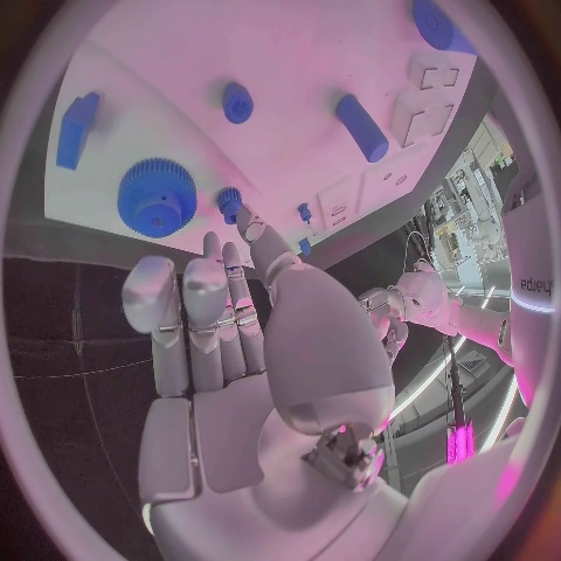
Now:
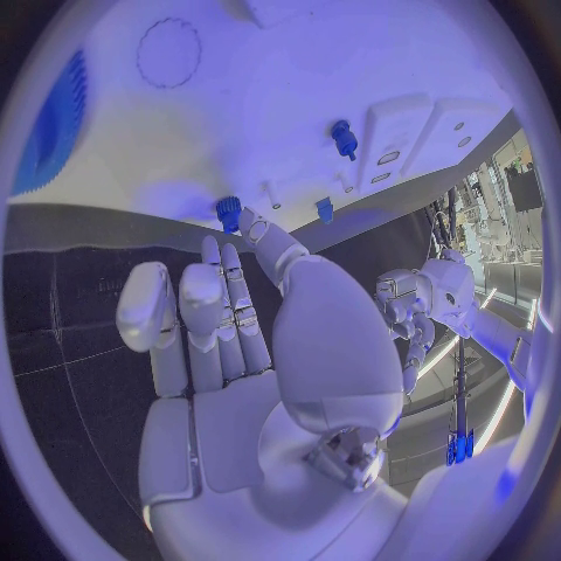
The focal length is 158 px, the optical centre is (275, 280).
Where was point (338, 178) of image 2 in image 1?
[308, 227]
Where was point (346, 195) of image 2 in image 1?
[316, 237]
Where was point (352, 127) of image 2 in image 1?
[308, 203]
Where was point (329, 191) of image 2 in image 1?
[304, 235]
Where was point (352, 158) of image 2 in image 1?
[307, 222]
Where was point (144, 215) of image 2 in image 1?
[193, 254]
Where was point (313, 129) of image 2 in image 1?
[286, 210]
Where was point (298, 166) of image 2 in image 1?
[281, 226]
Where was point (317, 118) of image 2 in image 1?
[287, 206]
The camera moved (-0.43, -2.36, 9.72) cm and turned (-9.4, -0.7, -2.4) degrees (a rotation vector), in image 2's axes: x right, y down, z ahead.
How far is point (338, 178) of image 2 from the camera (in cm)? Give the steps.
In image 1: (308, 227)
Lens distortion: too large to triangulate
Depth ≈ 14.8 cm
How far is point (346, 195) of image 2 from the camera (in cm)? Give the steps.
In image 1: (316, 237)
Lens distortion: too large to triangulate
Depth ≈ 19.8 cm
